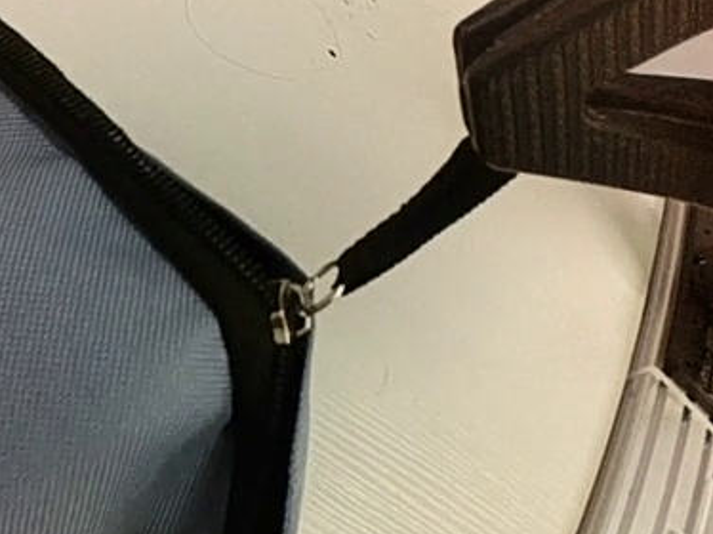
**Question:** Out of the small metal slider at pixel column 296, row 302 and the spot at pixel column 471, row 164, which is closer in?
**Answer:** the spot at pixel column 471, row 164

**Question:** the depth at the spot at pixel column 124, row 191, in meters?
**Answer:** 0.116 m

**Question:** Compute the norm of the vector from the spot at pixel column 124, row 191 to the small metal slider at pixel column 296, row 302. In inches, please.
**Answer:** 1.5 in

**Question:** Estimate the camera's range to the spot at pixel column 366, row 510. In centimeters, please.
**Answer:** 28.9 cm

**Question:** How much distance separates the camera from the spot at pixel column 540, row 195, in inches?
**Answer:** 17.3 in

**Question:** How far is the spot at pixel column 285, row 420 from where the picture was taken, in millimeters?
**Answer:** 114 mm

